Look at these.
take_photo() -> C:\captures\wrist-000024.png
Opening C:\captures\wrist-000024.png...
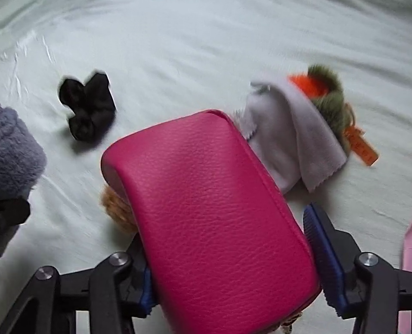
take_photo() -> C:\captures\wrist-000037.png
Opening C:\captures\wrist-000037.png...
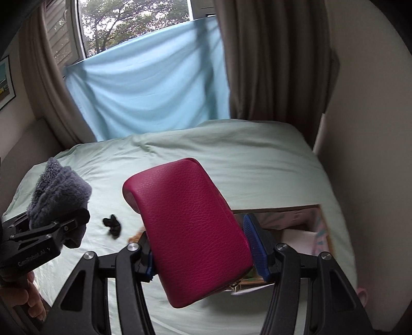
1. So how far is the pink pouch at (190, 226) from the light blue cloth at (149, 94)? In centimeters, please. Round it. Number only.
107
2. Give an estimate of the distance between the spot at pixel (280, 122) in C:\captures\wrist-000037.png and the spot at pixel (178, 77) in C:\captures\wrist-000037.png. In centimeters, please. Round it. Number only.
65
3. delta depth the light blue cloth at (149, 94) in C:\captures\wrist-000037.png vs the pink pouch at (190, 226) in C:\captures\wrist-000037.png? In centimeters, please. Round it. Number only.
82
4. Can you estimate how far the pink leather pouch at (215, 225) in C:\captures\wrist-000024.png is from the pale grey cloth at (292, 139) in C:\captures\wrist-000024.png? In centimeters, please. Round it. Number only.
12
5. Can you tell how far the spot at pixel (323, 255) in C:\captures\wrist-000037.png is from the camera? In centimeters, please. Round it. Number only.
6
